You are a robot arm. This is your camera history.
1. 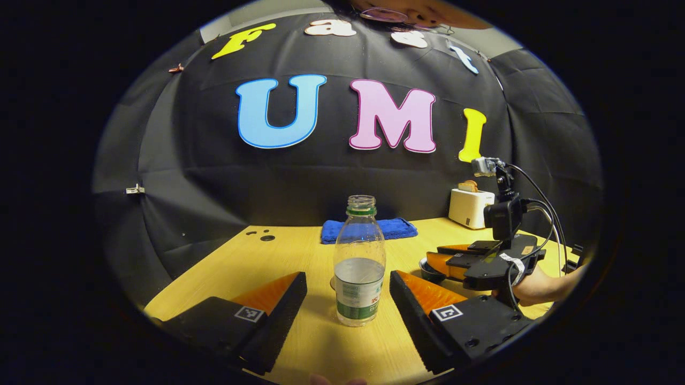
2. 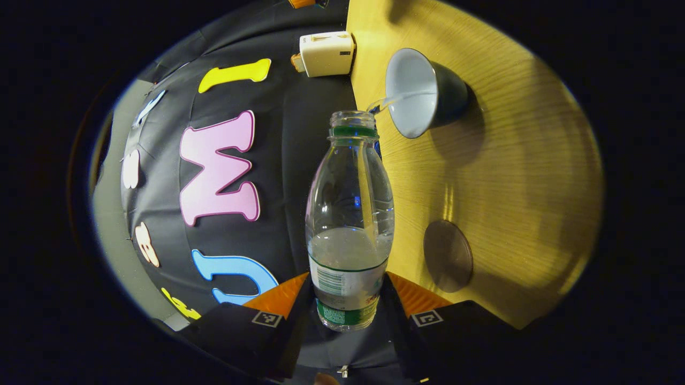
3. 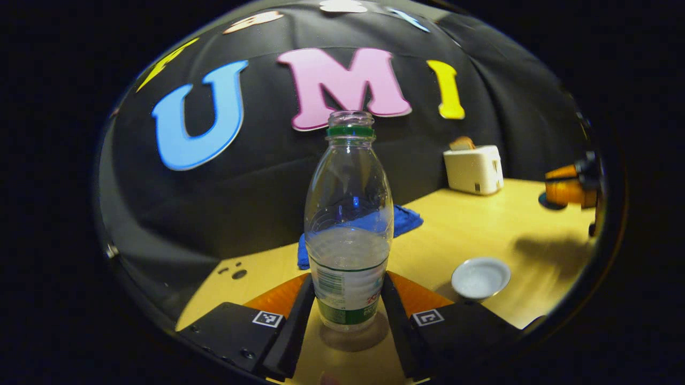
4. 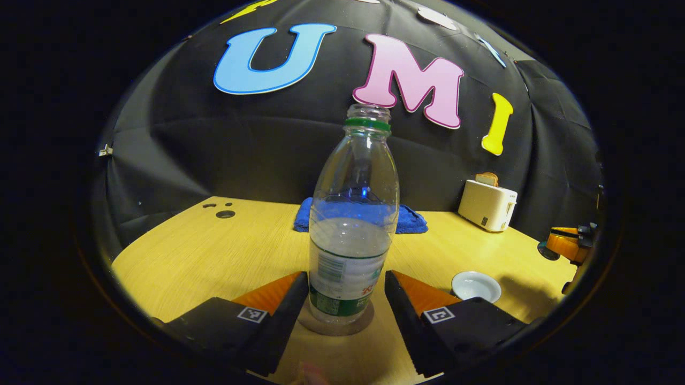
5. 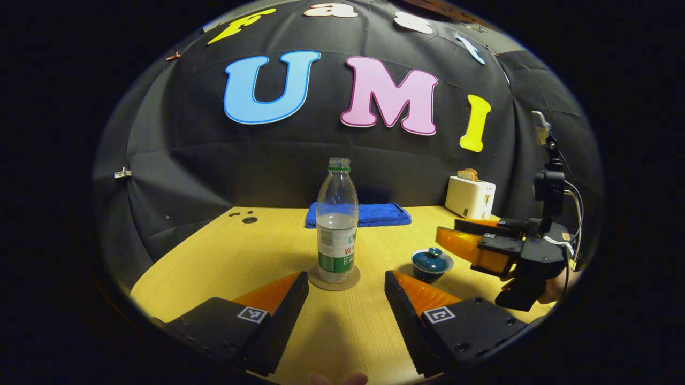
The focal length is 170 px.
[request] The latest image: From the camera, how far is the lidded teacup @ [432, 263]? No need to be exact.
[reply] ~24 cm
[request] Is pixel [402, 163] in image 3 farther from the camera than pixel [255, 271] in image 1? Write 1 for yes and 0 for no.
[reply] 1
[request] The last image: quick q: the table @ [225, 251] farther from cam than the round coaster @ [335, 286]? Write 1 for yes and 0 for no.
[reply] 1
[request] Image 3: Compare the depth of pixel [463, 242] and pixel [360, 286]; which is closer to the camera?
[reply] pixel [360, 286]
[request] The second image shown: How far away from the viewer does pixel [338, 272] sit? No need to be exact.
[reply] ~10 cm
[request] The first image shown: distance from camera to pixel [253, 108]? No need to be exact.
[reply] ~46 cm
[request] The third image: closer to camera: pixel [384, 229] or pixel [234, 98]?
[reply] pixel [384, 229]
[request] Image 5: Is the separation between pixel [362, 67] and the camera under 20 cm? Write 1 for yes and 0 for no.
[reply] 0
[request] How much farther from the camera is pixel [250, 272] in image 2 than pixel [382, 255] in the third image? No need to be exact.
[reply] 30 cm
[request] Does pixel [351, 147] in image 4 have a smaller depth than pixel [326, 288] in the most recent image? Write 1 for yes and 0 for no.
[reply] 1
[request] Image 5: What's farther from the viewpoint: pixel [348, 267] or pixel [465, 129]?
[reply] pixel [465, 129]
